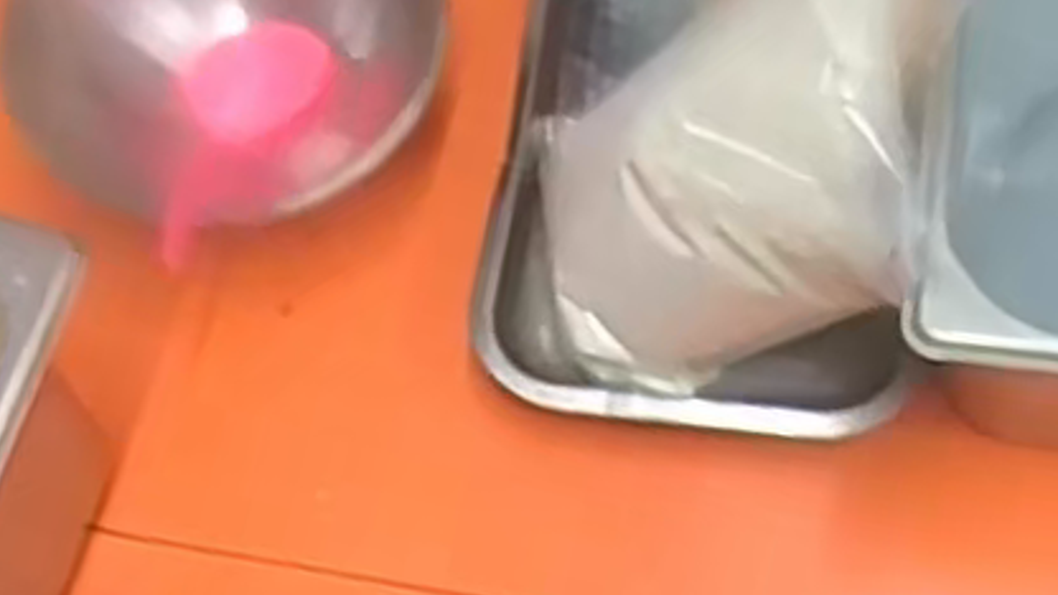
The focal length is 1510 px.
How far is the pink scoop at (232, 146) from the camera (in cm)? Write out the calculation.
Edge pixels: (333, 51), (159, 235)
Actual size ≈ 11.9 cm
Apparent size = √((333 - 159)² + (235 - 51)²) = 253 px
Depth = focal length × actual size / apparent size = 1510 × 11.9 / 253 = 71.0 cm
